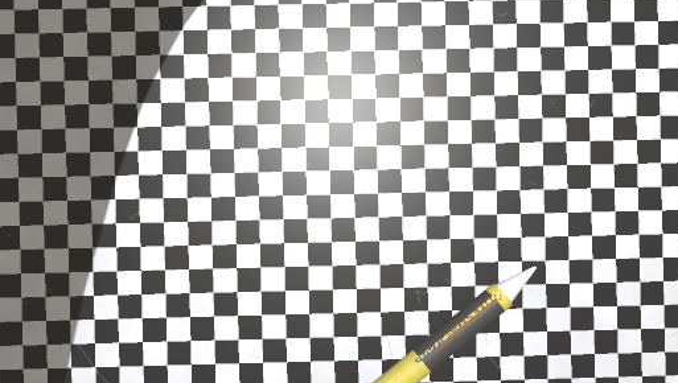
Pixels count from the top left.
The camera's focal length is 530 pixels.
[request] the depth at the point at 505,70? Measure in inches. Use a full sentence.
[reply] Looking through the camera, the point at 505,70 is about 13.7 in away.
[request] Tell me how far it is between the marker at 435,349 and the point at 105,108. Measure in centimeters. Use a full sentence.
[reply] The point at 105,108 lies at a distance from the marker at 435,349 of about 25.3 cm.
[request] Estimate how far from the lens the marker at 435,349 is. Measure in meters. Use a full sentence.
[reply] From where the picture was taken, the marker at 435,349 is about 0.325 m away.
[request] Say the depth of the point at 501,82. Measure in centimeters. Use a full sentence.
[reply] Seen from the camera, the point at 501,82 lies at a depth of 34.8 cm.
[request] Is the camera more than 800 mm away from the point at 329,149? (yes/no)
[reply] no
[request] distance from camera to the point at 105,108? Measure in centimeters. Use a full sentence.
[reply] The point at 105,108 lies at roughly 33.0 cm from the camera.
